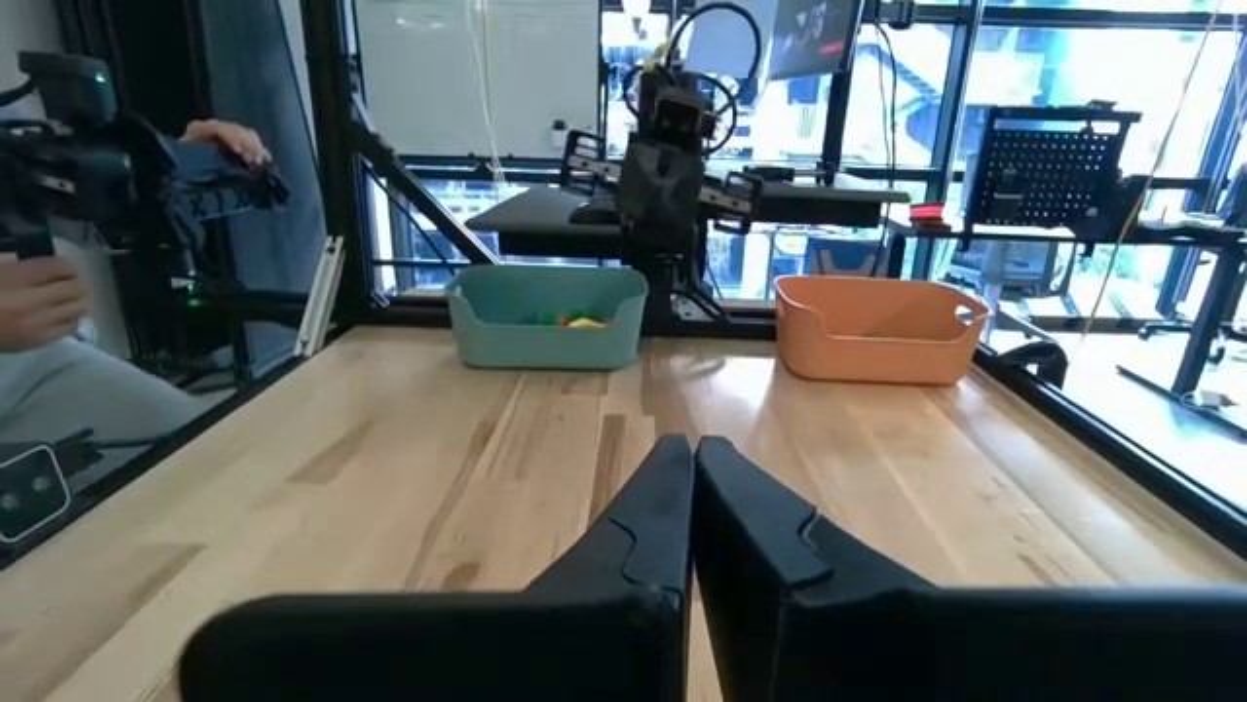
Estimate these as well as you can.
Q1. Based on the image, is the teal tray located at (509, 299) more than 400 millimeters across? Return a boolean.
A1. false

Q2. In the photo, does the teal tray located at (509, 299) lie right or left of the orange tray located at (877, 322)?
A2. left

